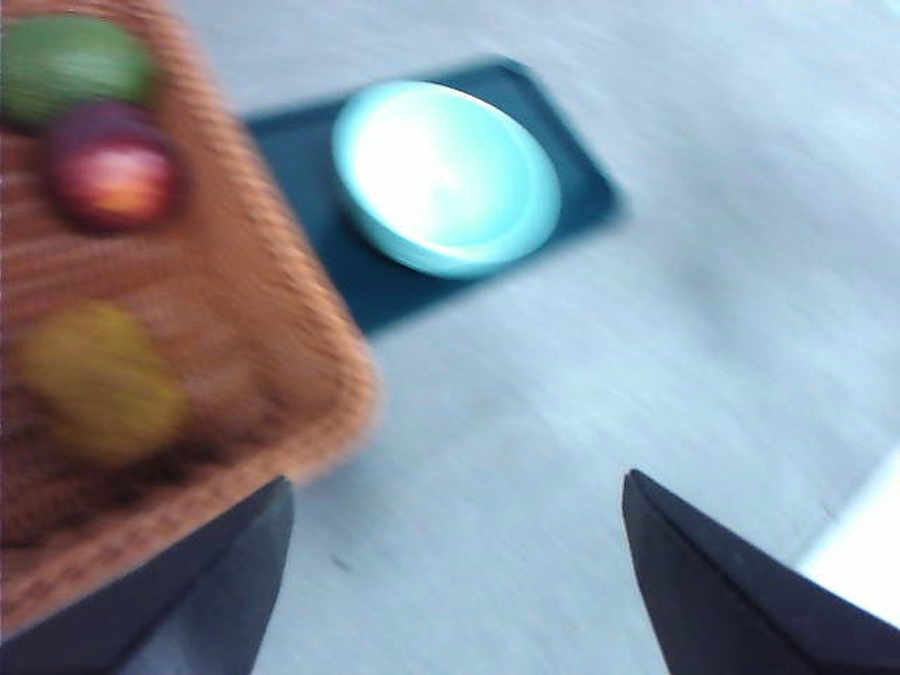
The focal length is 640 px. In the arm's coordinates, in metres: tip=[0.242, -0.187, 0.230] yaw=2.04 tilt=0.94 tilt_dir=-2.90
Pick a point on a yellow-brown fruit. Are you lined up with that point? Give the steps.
Yellow-brown fruit: at (106, 381)
Spot straight below the gripper: (332, 632)
Offset right in the picture ≈ -0.104 m
Offset up in the picture ≈ 0.080 m
Picture right, in the arm's axes = (cos(yaw), sin(yaw)) = (cos(2.04), sin(2.04)) = (-0.452, 0.892)
Picture up, in the arm's axes = (-sin(yaw), cos(yaw)) = (-0.892, -0.452)
Move = offset right × picture right + offset up × picture up = -0.104 × (-0.452, 0.892) + 0.080 × (-0.892, -0.452) = (-0.024, -0.129) m
New position = tip + move = (0.242, -0.187) + (-0.024, -0.129) = (0.218, -0.316) m
Length of the move = √((-0.024)² + (-0.129)²) = 0.131 m
Lined up (within 0.02 m)? 0.131 ≥ 0.02, so no
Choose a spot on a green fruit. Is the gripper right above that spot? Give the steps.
Green fruit: at (71, 59)
Spot straight below the gripper: (332, 632)
Offset right in the picture ≈ -0.157 m
Offset up in the picture ≈ 0.234 m
Picture right, in the arm's axes = (cos(yaw), sin(yaw)) = (cos(2.04), sin(2.04)) = (-0.452, 0.892)
Picture up, in the arm's axes = (-sin(yaw), cos(yaw)) = (-0.892, -0.452)
Move = offset right × picture right + offset up × picture up = -0.157 × (-0.452, 0.892) + 0.234 × (-0.892, -0.452) = (-0.138, -0.246) m
New position = tip + move = (0.242, -0.187) + (-0.138, -0.246) = (0.104, -0.433) m
Length of the move = √((-0.138)² + (-0.246)²) = 0.282 m
Lined up (within 0.02 m)? 0.282 ≥ 0.02, so no
